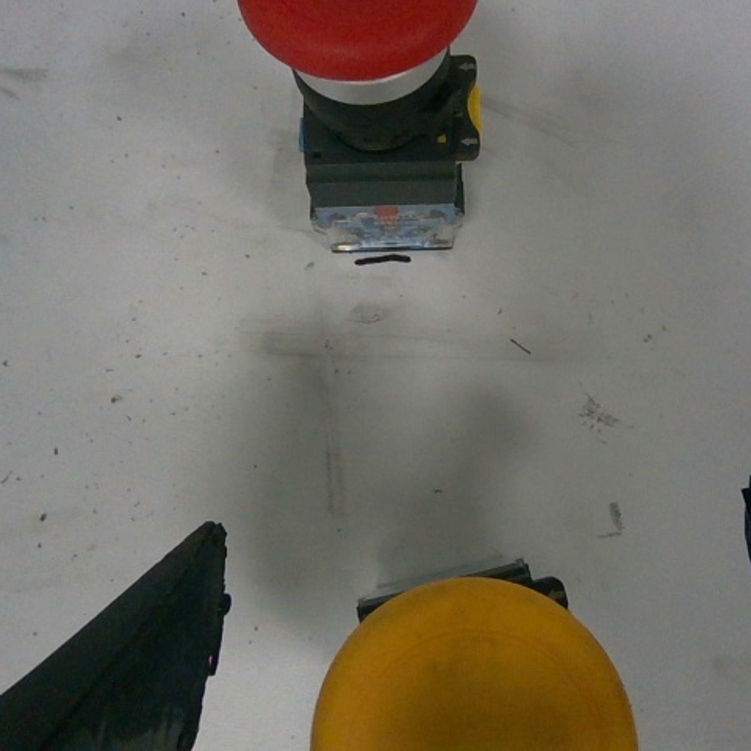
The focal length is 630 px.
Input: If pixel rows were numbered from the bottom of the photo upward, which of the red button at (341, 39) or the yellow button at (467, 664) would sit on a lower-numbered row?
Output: the yellow button
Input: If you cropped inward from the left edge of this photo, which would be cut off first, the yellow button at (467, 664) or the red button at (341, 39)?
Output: the red button
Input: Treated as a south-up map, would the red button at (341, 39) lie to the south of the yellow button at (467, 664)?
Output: yes
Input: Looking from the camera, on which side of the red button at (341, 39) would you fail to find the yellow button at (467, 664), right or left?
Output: left
